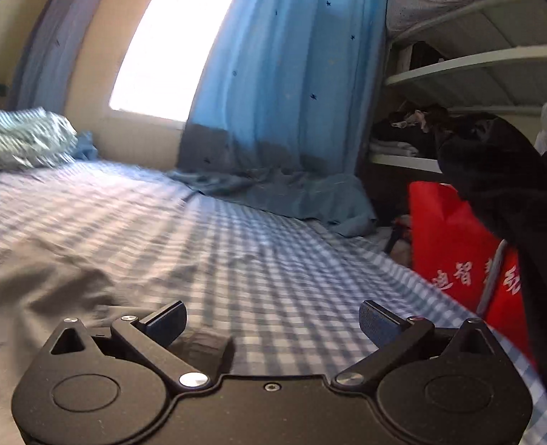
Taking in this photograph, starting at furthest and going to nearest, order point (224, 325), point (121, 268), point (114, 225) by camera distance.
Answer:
point (114, 225) → point (121, 268) → point (224, 325)

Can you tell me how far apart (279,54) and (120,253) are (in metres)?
1.368

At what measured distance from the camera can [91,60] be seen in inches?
41.18

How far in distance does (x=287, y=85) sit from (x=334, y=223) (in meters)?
0.815

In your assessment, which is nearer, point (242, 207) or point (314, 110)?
point (242, 207)

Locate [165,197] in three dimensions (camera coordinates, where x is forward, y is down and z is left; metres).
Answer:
(0.754, -0.079, 0.322)

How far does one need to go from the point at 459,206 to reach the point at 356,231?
0.469 meters

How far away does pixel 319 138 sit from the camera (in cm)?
139.6

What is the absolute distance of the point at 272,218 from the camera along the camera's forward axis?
87.0 centimetres

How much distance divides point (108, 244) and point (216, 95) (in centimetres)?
116.7

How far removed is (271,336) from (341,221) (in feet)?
2.750

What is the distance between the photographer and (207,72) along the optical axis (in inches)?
47.29

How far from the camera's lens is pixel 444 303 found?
401 millimetres

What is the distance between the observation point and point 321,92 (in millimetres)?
1345

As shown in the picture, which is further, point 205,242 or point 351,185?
point 351,185

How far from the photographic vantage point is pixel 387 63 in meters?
1.262

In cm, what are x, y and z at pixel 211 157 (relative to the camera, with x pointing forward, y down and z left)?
(135.6, -34.7, 32.7)

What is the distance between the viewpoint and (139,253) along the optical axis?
36.0 cm

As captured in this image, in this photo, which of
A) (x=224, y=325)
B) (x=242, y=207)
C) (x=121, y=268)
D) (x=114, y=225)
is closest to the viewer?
(x=224, y=325)

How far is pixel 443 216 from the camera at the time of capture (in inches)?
17.98

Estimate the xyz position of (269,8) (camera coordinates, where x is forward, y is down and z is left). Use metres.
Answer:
(1.143, -1.206, 0.022)

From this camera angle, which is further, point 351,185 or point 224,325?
point 351,185

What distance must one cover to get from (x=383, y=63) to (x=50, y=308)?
1672 millimetres
